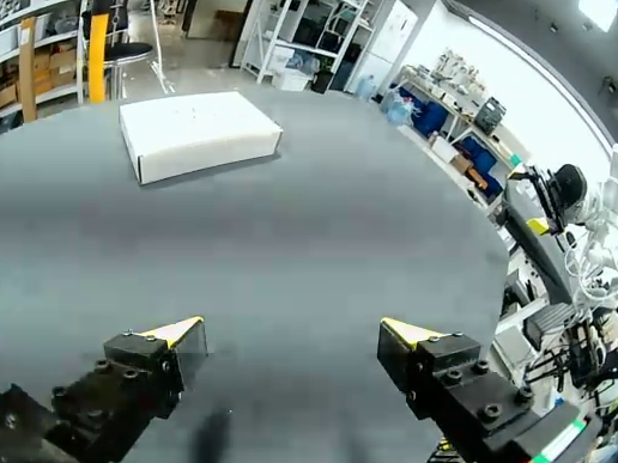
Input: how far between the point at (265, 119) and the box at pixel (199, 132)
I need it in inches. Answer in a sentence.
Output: Measured in 3D, the distance from the point at (265, 119) to the box at pixel (199, 132) is 4.3 inches.
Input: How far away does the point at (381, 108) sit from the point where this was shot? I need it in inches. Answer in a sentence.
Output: The estimated depth of the point at (381, 108) from the camera is 148.8 inches.
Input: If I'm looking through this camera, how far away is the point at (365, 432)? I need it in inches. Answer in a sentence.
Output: From the viewpoint of this photo, the point at (365, 432) is 6.4 inches away.
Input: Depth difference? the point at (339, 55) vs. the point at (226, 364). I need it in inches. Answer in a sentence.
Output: The front-to-back separation from the point at (226, 364) back to the point at (339, 55) is 111.5 inches.
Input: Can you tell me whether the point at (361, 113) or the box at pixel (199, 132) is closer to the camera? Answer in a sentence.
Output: Measured from the camera, the closer of the point at (361, 113) and the box at pixel (199, 132) is the box at pixel (199, 132).
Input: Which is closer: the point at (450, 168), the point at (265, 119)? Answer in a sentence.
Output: Of the point at (265, 119) and the point at (450, 168), the one nearer the lens is the point at (265, 119).
